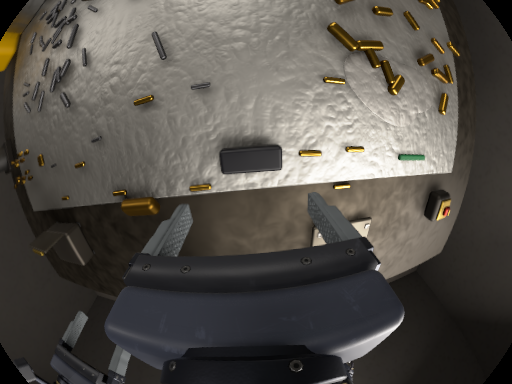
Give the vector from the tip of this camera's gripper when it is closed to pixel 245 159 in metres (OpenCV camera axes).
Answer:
(-0.012, -0.075, 0.164)

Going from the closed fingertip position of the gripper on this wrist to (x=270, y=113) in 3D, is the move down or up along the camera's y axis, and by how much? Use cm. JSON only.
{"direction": "up", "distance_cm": 16.9}

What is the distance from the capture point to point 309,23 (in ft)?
0.809

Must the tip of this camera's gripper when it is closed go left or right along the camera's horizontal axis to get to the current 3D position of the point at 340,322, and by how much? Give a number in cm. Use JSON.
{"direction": "right", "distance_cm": 3.2}

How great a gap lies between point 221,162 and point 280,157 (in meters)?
0.111

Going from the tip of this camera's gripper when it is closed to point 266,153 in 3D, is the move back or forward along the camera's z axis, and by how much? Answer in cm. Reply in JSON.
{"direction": "forward", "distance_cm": 16.2}

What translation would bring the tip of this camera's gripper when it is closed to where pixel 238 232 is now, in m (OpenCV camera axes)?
(-0.038, 0.089, 0.285)

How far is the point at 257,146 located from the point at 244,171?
53 mm

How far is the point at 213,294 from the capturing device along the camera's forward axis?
0.182 feet

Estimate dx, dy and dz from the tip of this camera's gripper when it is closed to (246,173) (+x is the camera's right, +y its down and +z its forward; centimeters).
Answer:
(-1.3, -5.4, 21.1)

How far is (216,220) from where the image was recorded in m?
0.432

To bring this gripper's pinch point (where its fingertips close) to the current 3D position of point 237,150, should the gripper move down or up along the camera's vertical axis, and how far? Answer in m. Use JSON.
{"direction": "up", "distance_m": 0.091}

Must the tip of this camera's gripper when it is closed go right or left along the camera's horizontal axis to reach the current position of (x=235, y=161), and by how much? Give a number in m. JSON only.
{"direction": "left", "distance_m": 0.031}

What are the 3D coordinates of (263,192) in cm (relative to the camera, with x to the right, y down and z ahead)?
(1.7, 0.1, 40.8)

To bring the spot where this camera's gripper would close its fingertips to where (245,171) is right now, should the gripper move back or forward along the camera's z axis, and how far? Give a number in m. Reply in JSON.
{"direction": "forward", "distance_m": 0.174}

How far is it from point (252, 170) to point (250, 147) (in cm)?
4.4

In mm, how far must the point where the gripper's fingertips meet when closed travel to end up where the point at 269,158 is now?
185

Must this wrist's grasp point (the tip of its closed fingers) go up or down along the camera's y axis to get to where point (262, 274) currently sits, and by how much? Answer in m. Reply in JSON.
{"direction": "down", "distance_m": 0.017}

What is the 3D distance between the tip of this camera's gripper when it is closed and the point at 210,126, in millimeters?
238

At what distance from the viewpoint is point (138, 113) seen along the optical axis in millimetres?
306
